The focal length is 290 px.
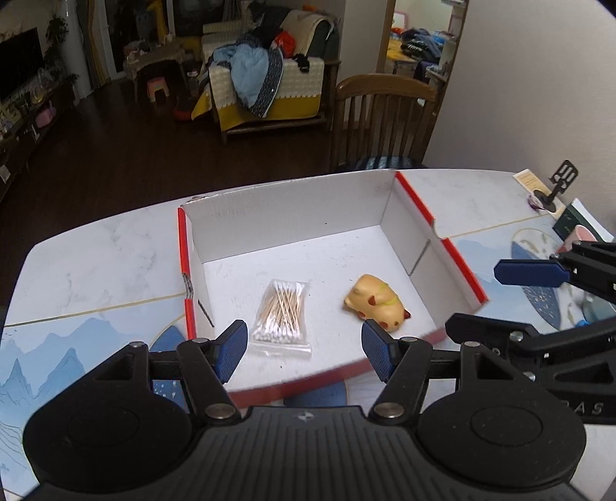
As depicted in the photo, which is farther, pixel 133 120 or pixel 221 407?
pixel 133 120

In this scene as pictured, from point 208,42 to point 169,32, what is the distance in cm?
98.7

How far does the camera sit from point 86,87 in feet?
8.80

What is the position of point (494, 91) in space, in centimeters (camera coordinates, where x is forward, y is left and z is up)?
(67.5, -62.1, 54.0)

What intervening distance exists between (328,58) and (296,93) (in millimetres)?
356

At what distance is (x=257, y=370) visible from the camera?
297 millimetres

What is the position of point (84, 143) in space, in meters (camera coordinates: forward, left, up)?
(1.929, 2.051, 1.054)

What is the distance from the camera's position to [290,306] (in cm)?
32.4

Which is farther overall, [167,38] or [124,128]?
[167,38]

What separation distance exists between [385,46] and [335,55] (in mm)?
389

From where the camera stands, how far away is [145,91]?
8.016 ft

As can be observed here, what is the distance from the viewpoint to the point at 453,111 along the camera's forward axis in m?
0.89

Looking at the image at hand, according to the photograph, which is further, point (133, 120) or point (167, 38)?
point (167, 38)

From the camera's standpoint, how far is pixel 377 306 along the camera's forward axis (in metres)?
0.31

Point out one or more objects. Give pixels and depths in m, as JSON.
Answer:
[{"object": "table", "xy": [96, 262], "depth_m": 0.366}, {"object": "toy", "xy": [375, 303], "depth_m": 0.313}, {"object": "swab bag", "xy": [283, 314], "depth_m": 0.319}, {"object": "box", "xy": [389, 208], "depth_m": 0.407}]

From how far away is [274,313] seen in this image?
1.046 feet

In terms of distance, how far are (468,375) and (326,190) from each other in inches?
12.51

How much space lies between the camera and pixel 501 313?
0.35 meters
